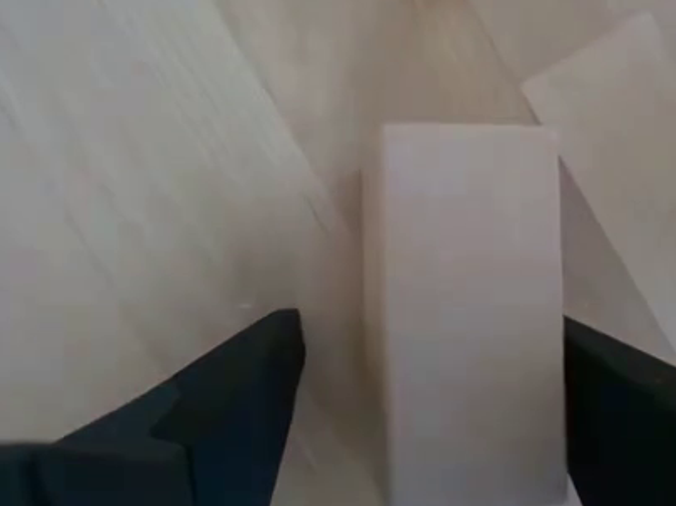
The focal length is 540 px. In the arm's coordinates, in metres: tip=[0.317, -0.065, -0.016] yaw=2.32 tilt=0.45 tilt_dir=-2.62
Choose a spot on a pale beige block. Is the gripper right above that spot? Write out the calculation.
Pale beige block: pixel (462, 225)
Going straight down, the gripper lands at: (408, 344)
Offset right in the picture ≈ 0.003 m
Offset up in the picture ≈ 0.021 m
Picture right, in the arm's axes = (cos(yaw), sin(yaw)) = (cos(2.32), sin(2.32)) = (-0.681, 0.732)
Picture up, in the arm's axes = (-sin(yaw), cos(yaw)) = (-0.732, -0.681)
Move = offset right × picture right + offset up × picture up = 0.003 × (-0.681, 0.732) + 0.021 × (-0.732, -0.681) = (-0.017, -0.012) m
Target = tip + move = (0.317, -0.065) + (-0.017, -0.012) = (0.300, -0.077) m
Distance to move = √((-0.017)² + (-0.012)²) = 0.021 m
Lined up (within 0.02 m)? 0.021 ≥ 0.02, so no
